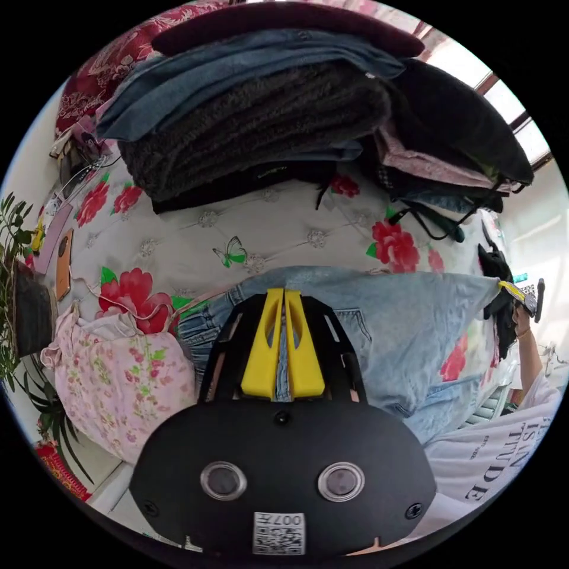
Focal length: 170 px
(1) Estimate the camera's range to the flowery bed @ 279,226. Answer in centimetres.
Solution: 33.5
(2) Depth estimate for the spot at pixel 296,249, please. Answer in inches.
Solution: 13.2
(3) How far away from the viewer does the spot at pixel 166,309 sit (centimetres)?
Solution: 26.7
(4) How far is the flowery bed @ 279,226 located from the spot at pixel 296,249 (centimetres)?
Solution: 6.3
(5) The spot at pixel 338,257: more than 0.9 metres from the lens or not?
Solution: no
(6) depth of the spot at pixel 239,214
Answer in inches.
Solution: 12.7
